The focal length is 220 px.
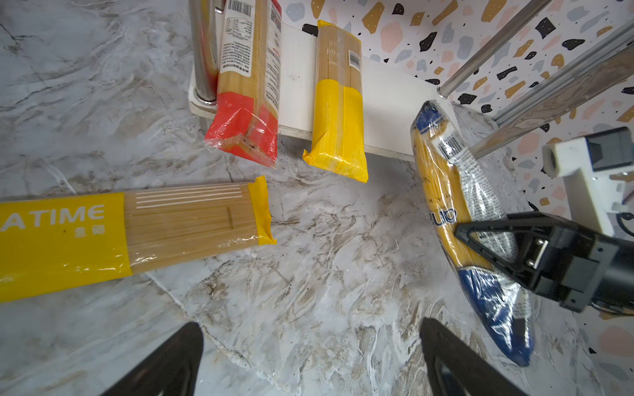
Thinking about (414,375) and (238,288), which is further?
(414,375)

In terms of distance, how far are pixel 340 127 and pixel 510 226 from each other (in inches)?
8.32

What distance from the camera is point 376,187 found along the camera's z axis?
1.347ft

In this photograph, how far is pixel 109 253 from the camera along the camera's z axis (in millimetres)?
215

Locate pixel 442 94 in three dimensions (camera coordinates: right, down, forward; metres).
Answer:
(0.284, -0.234, 0.488)

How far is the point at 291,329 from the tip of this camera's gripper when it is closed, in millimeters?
203

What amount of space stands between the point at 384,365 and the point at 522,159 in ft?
2.477

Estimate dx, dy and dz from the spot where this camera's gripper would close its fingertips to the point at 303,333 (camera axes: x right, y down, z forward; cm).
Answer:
(-1.1, 9.5, 18.5)

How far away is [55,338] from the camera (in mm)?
200

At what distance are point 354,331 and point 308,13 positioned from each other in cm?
56.6

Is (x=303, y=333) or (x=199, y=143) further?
(x=199, y=143)

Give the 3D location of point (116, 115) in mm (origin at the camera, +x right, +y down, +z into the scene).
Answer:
(-249, -110, 282)

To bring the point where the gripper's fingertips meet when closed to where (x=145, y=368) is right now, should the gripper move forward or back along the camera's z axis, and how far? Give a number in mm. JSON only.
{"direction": "back", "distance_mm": 28}

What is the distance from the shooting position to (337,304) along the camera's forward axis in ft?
1.009

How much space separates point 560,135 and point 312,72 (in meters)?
0.736

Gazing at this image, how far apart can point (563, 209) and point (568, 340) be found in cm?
31.3

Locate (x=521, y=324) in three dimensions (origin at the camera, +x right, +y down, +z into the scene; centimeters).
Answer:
(21.8, 11.3, 23.2)

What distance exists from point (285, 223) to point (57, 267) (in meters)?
0.226

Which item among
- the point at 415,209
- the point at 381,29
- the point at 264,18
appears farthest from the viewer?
the point at 381,29

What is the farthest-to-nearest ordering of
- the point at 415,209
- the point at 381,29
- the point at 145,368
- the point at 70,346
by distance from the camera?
the point at 381,29
the point at 415,209
the point at 70,346
the point at 145,368

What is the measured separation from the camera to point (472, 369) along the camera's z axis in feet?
0.218

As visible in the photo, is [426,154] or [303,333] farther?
[303,333]

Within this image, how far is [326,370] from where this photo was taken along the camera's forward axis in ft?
0.899

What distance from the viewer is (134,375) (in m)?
0.064

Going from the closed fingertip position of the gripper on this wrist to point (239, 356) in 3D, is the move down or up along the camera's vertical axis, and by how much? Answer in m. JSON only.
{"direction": "down", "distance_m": 0.102}

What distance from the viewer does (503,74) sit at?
2.004 ft

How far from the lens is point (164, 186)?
275 mm
